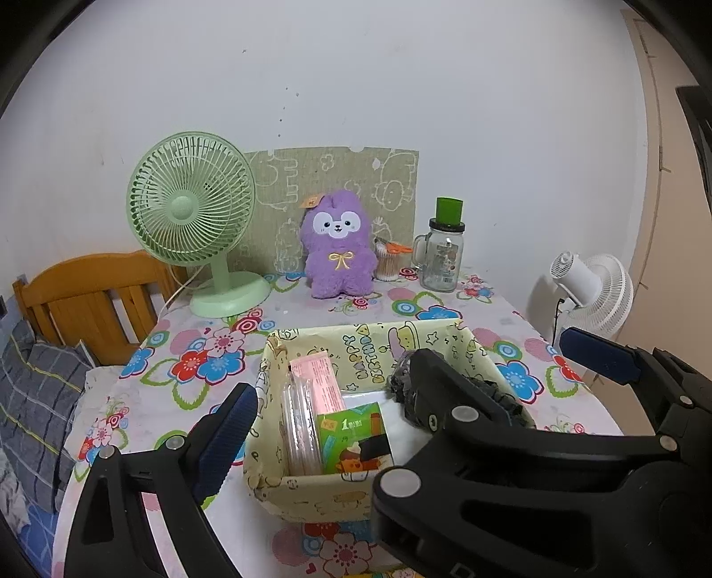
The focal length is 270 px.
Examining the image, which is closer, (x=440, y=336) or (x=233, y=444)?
(x=233, y=444)

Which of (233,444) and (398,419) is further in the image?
(398,419)

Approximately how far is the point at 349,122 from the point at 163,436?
634 mm

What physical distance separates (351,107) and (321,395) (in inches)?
21.78

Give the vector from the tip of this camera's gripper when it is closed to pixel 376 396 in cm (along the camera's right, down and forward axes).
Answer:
(1.9, 6.0, 16.3)

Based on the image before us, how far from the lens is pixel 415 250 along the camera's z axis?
0.588 metres

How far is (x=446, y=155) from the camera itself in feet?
1.772

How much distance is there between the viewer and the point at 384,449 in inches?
7.36

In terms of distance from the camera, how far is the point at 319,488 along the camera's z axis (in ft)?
0.419

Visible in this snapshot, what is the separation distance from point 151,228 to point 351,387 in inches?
14.71

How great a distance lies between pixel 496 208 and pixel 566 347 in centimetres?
61.5

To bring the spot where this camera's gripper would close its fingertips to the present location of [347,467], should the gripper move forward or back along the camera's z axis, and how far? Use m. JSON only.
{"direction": "forward", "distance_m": 0.049}

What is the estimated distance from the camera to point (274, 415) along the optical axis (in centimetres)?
19.9

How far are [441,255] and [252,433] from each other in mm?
465

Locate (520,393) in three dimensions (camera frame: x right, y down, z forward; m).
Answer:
(0.212, 0.109, 0.303)

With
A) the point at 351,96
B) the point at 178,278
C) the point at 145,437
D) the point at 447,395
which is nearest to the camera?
the point at 447,395

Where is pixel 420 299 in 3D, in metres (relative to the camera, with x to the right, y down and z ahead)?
(0.119, -0.023, 0.522)

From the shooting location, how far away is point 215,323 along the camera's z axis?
0.438 metres

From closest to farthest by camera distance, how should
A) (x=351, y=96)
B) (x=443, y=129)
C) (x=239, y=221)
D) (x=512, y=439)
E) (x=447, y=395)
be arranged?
(x=512, y=439), (x=447, y=395), (x=239, y=221), (x=351, y=96), (x=443, y=129)

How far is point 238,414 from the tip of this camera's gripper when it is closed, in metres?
0.060

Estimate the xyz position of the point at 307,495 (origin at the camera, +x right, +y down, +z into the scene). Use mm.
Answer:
(-30, 107, 131)

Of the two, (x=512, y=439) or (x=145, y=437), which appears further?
(x=145, y=437)

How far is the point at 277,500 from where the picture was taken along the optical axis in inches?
4.99

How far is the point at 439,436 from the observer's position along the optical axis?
6.3 cm

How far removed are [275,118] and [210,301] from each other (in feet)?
1.310

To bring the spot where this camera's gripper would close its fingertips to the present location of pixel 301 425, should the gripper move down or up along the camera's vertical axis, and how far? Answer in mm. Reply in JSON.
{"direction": "down", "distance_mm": 59}

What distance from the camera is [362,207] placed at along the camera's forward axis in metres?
0.582
